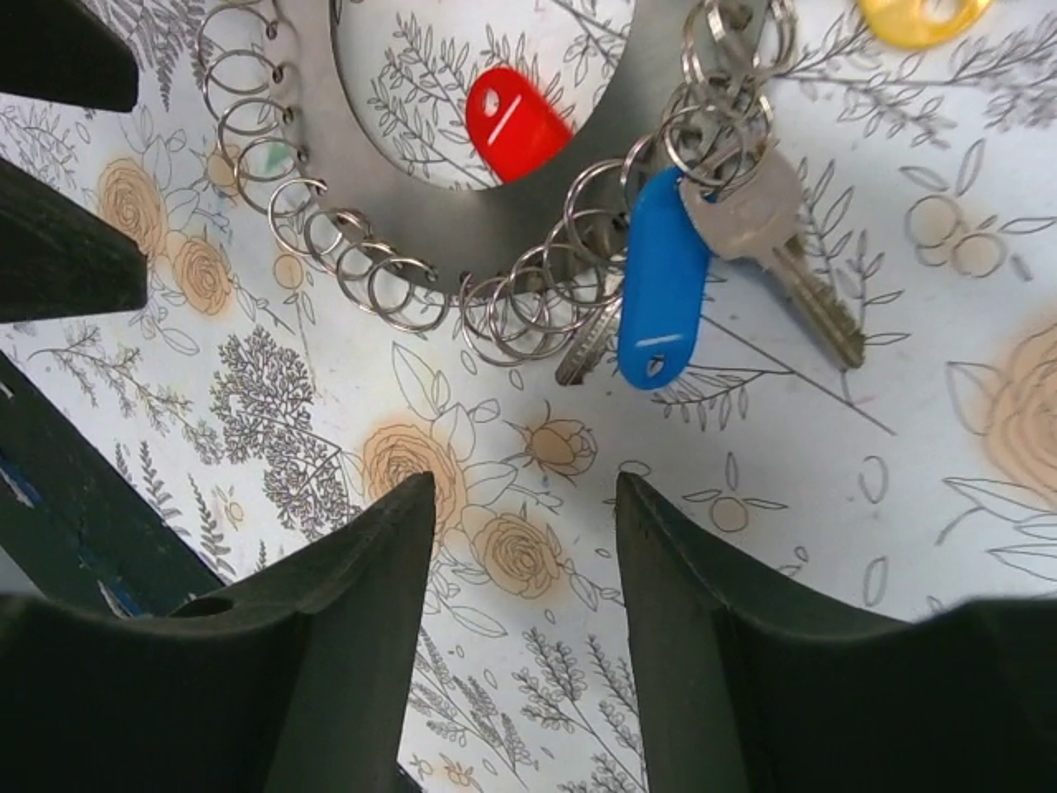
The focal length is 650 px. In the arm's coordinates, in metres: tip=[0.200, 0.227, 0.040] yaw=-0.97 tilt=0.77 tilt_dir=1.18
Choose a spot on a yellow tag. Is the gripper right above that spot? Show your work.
Yellow tag: pixel (900, 32)
Going straight down, the gripper lands at: (575, 450)
Error right in the image ≈ 0.066 m
Error up in the image ≈ 0.092 m
Image right, in the arm's axes = (cos(yaw), sin(yaw)) = (cos(-0.97), sin(-0.97)) = (0.565, -0.825)
Image up, in the arm's axes = (-sin(yaw), cos(yaw)) = (0.825, 0.565)
Move = error right × image right + error up × image up = 0.066 × (0.565, -0.825) + 0.092 × (0.825, 0.565) = (0.113, -0.002) m
New position = tip + move = (0.200, 0.227) + (0.113, -0.002) = (0.313, 0.225) m
Distance to move = √(0.113² + (-0.002)²) = 0.113 m
Lined up (within 0.02 m)? 0.113 ≥ 0.02, so no
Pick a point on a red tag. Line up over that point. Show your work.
Red tag: pixel (516, 131)
Going straight down, the gripper lands at: (575, 450)
Error right in the image ≈ -0.014 m
Error up in the image ≈ 0.080 m
Image right, in the arm's axes = (cos(yaw), sin(yaw)) = (cos(-0.97), sin(-0.97)) = (0.565, -0.825)
Image up, in the arm's axes = (-sin(yaw), cos(yaw)) = (0.825, 0.565)
Move = error right × image right + error up × image up = -0.014 × (0.565, -0.825) + 0.080 × (0.825, 0.565) = (0.058, 0.057) m
New position = tip + move = (0.200, 0.227) + (0.058, 0.057) = (0.258, 0.284) m
Distance to move = √(0.058² + 0.057²) = 0.081 m
Lined up before moving (within 0.02 m)? 0.081 ≥ 0.02, so no
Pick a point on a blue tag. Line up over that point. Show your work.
Blue tag: pixel (666, 271)
Going straight down, the gripper lands at: (575, 450)
Error right in the image ≈ 0.027 m
Error up in the image ≈ 0.048 m
Image right, in the arm's axes = (cos(yaw), sin(yaw)) = (cos(-0.97), sin(-0.97)) = (0.565, -0.825)
Image up, in the arm's axes = (-sin(yaw), cos(yaw)) = (0.825, 0.565)
Move = error right × image right + error up × image up = 0.027 × (0.565, -0.825) + 0.048 × (0.825, 0.565) = (0.055, 0.005) m
New position = tip + move = (0.200, 0.227) + (0.055, 0.005) = (0.255, 0.232) m
Distance to move = √(0.055² + 0.005²) = 0.055 m
Lined up before moving (within 0.02 m)? 0.055 ≥ 0.02, so no
